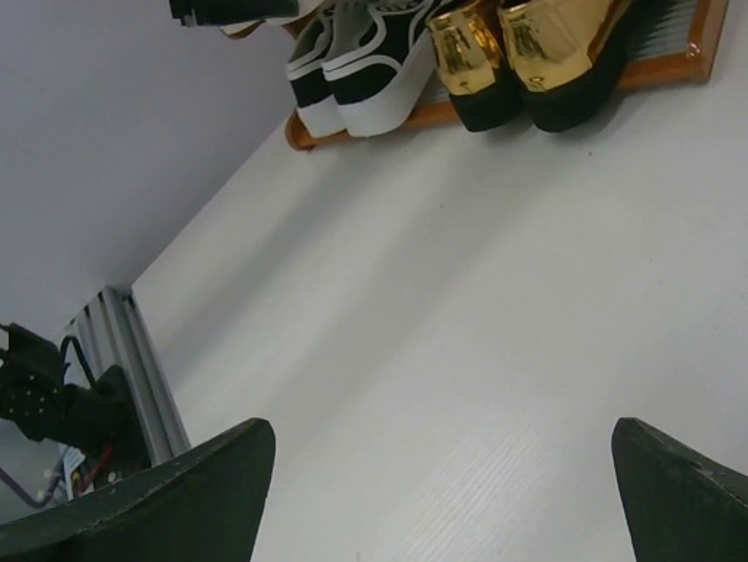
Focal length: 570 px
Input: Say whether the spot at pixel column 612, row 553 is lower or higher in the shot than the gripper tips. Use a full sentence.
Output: The spot at pixel column 612, row 553 is lower in the shot.
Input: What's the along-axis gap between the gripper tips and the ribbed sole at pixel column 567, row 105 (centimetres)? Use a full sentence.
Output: Depth-wise, along the approach, the ribbed sole at pixel column 567, row 105 lies in front of the fingers by 36 cm.
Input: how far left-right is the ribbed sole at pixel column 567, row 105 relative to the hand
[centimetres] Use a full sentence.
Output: I need to move sideways to line up with the ribbed sole at pixel column 567, row 105, and the move is 9 cm right.
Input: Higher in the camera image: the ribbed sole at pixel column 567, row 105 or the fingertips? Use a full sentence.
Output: In the camera image, the ribbed sole at pixel column 567, row 105 appears higher than the fingertips.
